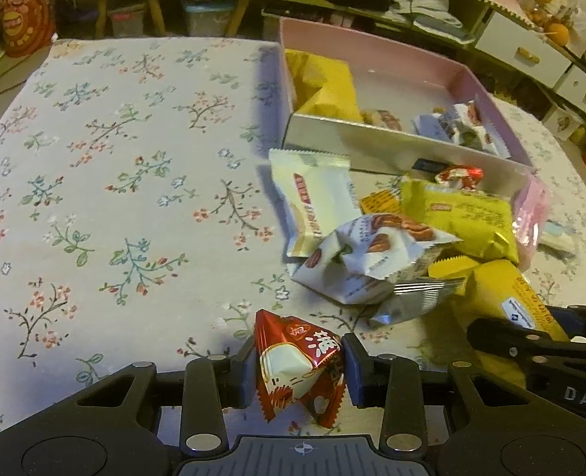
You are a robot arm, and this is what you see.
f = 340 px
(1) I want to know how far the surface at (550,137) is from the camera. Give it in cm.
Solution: ~45.0 centimeters
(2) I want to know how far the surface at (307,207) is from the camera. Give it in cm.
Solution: ~22.8 centimeters
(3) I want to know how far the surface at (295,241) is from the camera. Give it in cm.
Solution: ~21.7 centimeters
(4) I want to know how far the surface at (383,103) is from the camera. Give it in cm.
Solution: ~34.4 centimeters
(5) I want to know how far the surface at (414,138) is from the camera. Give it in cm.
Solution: ~24.2 centimeters
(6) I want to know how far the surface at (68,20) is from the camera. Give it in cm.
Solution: ~79.5 centimeters
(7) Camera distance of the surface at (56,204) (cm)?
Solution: ~20.5 centimeters
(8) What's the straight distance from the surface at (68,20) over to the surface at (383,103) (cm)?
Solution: ~114.6 centimeters
